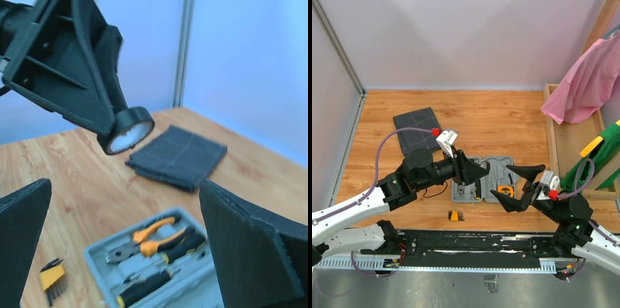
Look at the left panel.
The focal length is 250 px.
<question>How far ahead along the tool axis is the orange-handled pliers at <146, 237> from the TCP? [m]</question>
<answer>0.080</answer>
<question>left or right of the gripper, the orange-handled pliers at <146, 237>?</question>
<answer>right</answer>
